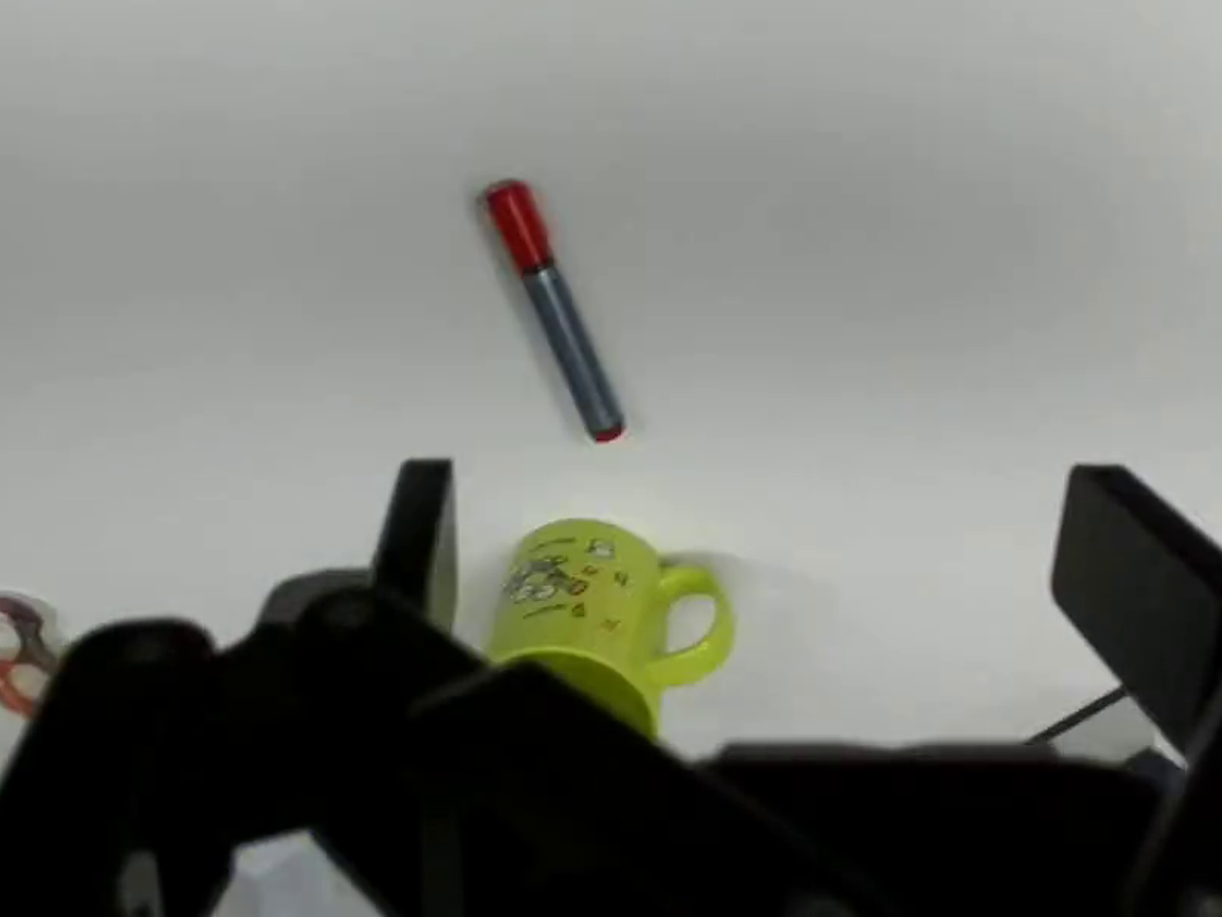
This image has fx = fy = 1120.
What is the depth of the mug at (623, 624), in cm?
51.9
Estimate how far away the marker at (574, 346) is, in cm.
51.8
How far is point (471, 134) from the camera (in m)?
0.476
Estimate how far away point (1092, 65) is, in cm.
42.5
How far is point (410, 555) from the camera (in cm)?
12.8
